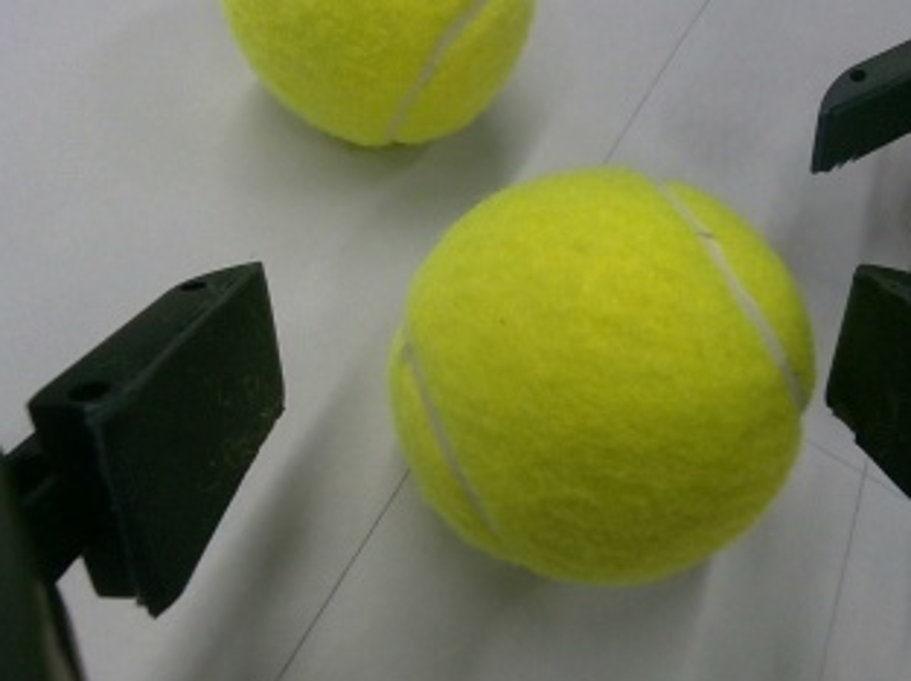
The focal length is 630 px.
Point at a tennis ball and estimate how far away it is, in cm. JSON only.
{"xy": [603, 373], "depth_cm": 7.5}
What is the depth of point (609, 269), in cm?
7.7
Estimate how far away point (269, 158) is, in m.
0.150
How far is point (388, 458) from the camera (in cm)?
12.6
